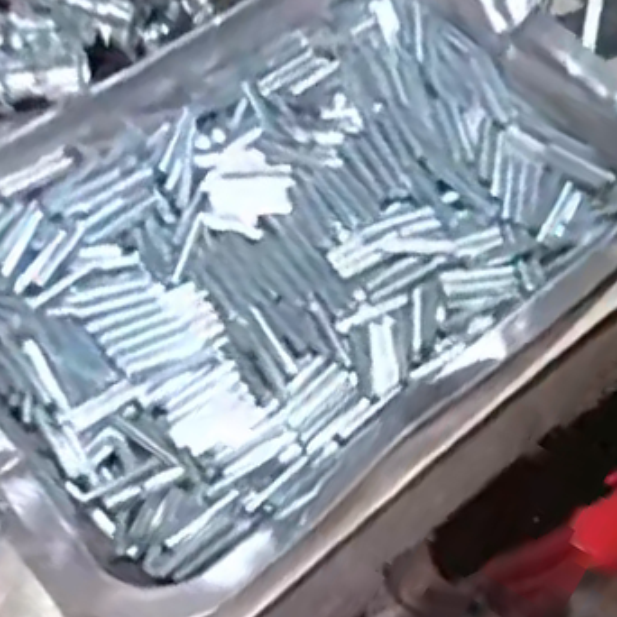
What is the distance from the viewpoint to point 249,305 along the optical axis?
365mm

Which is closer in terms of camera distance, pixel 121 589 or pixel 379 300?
pixel 121 589

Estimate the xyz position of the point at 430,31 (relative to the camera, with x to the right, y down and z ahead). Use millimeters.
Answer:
(48, -109, 421)

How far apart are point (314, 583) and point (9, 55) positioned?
0.678 ft

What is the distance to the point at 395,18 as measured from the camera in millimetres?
423

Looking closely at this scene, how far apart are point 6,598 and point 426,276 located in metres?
0.178

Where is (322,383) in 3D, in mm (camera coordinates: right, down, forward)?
(5, 25, 351)

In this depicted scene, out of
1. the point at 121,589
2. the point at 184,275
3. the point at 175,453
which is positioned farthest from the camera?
the point at 184,275

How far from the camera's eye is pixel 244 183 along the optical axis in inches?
15.18

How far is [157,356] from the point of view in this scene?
1.148 feet

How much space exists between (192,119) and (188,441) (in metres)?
0.126

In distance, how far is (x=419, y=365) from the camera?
1.170 ft

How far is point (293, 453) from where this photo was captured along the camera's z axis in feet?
1.112

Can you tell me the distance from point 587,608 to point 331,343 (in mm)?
216

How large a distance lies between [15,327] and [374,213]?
0.440 feet

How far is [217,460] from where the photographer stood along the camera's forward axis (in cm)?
33.6

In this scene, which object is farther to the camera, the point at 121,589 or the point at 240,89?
the point at 240,89

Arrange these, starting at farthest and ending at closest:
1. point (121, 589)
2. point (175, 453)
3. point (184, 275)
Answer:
point (184, 275), point (175, 453), point (121, 589)

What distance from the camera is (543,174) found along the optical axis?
392 mm

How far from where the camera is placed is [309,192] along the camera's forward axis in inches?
15.30

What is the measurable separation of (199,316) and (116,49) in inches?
4.13

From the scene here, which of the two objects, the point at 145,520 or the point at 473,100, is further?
the point at 473,100

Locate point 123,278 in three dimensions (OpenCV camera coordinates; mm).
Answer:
(-64, -10, 366)
